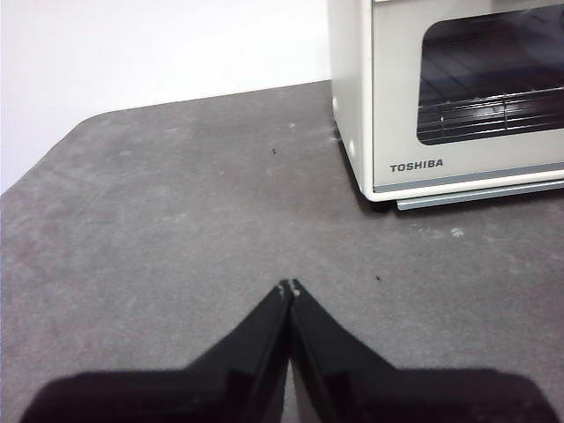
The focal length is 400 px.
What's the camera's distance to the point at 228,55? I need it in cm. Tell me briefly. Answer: The camera sees the point at 228,55 at a depth of 68.9 centimeters.
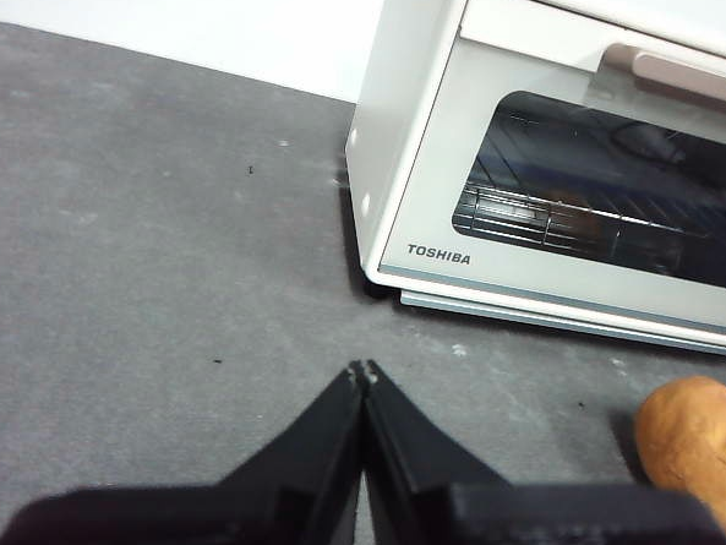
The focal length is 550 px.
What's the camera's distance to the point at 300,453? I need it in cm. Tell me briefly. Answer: The camera sees the point at 300,453 at a depth of 8.6 centimeters.
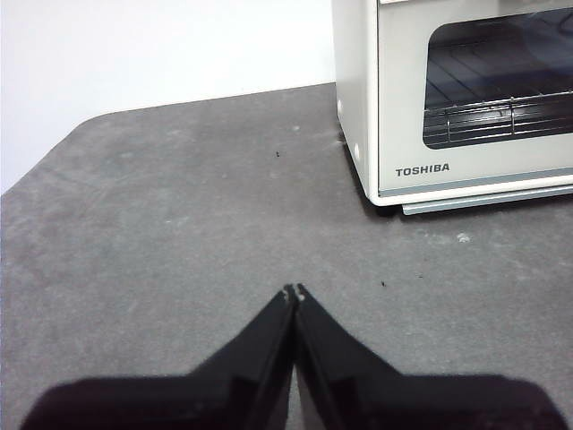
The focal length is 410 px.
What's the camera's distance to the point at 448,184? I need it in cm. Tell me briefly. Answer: The camera sees the point at 448,184 at a depth of 32.5 centimeters.
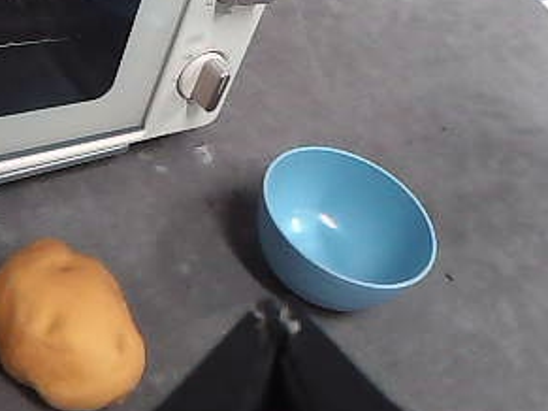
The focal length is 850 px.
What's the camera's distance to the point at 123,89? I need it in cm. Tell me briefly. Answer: The camera sees the point at 123,89 at a depth of 51.5 centimeters.
